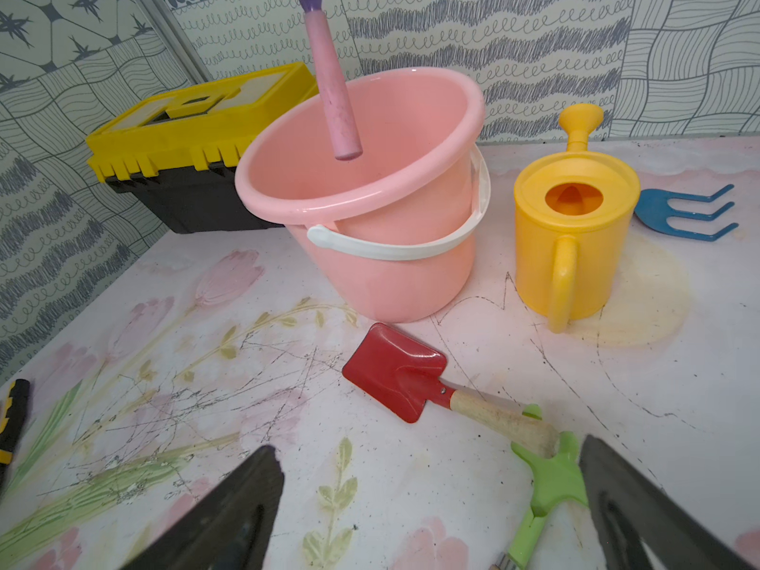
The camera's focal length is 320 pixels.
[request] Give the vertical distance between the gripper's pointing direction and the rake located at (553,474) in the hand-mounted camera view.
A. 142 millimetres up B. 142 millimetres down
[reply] B.
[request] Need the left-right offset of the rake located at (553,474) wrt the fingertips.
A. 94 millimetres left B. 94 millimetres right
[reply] B.
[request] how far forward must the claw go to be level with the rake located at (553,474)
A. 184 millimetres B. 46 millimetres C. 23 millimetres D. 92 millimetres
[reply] D.
